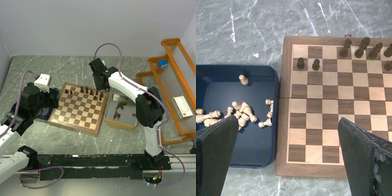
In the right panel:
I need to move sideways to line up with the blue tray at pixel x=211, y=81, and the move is seven inches to the left.
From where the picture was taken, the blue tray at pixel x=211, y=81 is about fifteen inches away.
